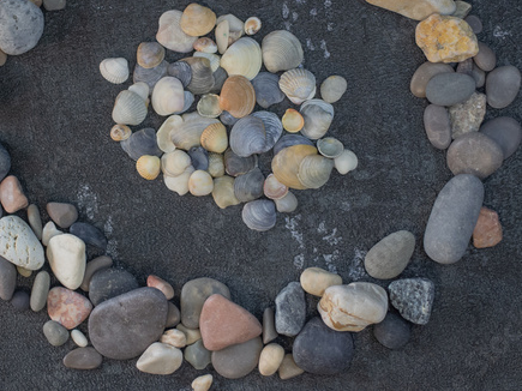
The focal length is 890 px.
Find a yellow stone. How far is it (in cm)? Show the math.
Position in the image: (445, 38)
Endpoints: (415, 31), (478, 47)
Size in pixels = √((478 - 415)² + (47 - 31)²) = 65 px
Real size ≈ 4.1 cm
Distance = focal length · real size / size in pixels = 890 · 4.1 / 65 = 56.1 cm
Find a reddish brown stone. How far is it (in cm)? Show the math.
Position in the image: (226, 324)
Endpoints: (199, 317), (261, 332)
Size in pixels = √((261 - 199)² + (332 - 317)²) = 64 px
Real size ≈ 4.0 cm
Distance = focal length · real size / size in pixels = 890 · 4.0 / 64 = 55.6 cm
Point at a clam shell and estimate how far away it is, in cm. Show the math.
Position in the image: (292, 164)
Endpoints: (281, 182), (303, 144)
Size in pixels = √((303 - 281)² + (182 - 144)²) = 44 px
Real size ≈ 2.8 cm
Distance = focal length · real size / size in pixels = 890 · 2.8 / 44 = 56.6 cm
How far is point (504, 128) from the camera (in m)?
0.563
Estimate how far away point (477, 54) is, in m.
0.564
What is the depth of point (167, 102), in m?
0.567
